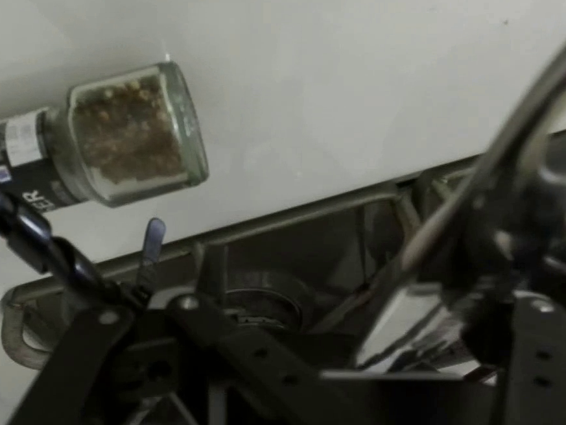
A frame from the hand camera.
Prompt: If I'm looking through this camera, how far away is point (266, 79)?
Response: 7.2 inches.

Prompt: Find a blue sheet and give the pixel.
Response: Not found.

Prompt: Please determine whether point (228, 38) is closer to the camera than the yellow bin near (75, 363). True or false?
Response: Yellow bin not found.

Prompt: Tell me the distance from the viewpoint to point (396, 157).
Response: 8.8 inches.

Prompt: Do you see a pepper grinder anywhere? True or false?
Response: True.

